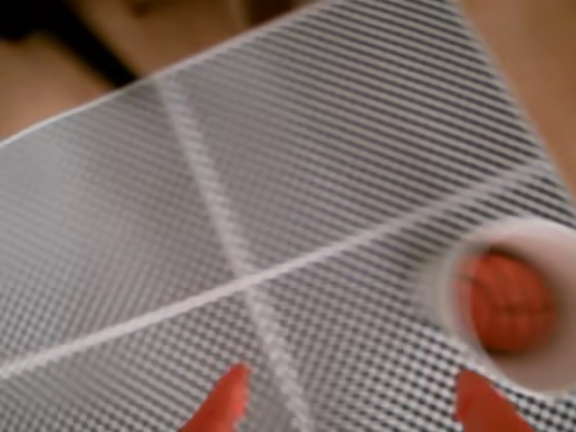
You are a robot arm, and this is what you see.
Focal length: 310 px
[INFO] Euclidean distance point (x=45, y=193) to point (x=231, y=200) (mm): 160
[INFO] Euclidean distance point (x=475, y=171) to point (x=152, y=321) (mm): 297
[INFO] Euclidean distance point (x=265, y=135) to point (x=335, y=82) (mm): 77
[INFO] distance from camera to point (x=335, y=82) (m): 0.272
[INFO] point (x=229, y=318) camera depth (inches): 10.1
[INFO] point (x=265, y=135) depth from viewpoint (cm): 26.9
